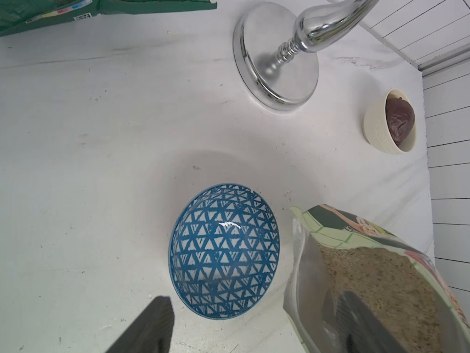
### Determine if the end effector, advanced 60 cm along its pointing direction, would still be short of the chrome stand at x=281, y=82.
nope

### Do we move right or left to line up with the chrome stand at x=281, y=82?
right

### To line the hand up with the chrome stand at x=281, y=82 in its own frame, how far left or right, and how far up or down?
right by 5.7 cm and up by 3.6 cm

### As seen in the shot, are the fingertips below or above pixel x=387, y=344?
above

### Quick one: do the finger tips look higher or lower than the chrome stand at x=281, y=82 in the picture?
lower

